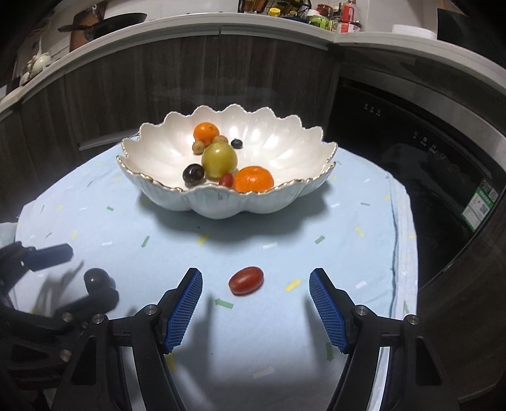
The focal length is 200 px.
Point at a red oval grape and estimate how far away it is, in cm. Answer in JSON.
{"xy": [248, 279], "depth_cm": 14.6}
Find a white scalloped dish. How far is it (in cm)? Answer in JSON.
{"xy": [292, 151], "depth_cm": 28.8}
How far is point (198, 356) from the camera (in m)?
0.109
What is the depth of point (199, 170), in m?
0.229
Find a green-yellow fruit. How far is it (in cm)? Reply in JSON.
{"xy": [218, 157], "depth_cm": 22.8}
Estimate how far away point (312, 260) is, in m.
0.178
